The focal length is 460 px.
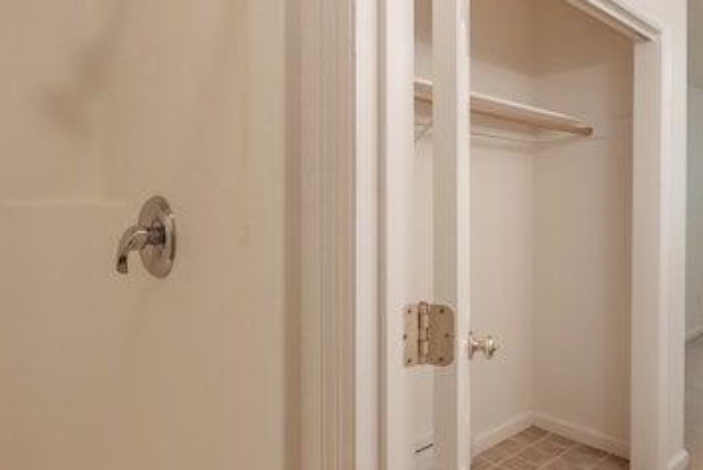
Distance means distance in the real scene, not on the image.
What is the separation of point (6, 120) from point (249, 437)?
3.80ft

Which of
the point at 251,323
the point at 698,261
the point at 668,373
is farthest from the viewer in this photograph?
the point at 698,261

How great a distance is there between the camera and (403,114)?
0.65 m

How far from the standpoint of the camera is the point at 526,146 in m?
2.59

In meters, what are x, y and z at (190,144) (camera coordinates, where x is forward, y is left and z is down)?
(0.88, 0.32, -0.18)

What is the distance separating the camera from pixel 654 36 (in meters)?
1.97

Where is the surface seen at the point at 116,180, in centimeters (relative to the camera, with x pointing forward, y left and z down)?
(122, 64, -15)

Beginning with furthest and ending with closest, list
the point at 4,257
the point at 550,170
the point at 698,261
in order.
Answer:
the point at 698,261, the point at 550,170, the point at 4,257

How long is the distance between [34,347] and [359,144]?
1256mm

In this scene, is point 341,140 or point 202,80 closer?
point 341,140

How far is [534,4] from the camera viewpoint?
2579 millimetres

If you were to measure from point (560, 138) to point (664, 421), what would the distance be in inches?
55.4

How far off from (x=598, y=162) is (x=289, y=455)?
7.61 feet

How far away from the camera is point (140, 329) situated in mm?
1098

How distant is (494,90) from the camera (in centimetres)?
244

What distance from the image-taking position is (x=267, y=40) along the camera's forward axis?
687mm

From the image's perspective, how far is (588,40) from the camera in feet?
8.02

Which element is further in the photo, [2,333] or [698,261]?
[698,261]

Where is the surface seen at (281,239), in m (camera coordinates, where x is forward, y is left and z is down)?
(0.69, 0.11, 0.00)

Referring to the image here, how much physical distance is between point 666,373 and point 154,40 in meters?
2.40

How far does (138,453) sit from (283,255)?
0.74m

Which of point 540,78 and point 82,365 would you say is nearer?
point 82,365

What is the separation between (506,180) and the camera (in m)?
2.51
